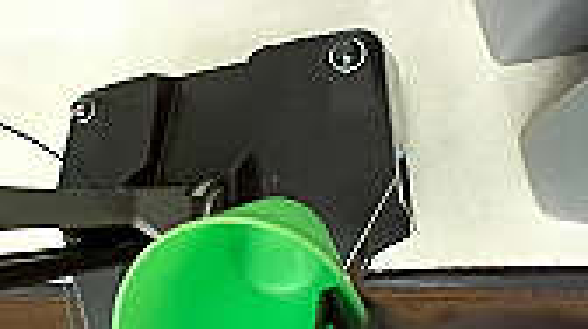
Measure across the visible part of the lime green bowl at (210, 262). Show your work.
Physical size ≈ 8.7 cm
Edge pixels: (134, 262), (341, 262)
Apparent size = 341 − 134 = 207 px
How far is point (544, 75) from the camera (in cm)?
65.7
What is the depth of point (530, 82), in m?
0.661
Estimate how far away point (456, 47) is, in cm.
71.3
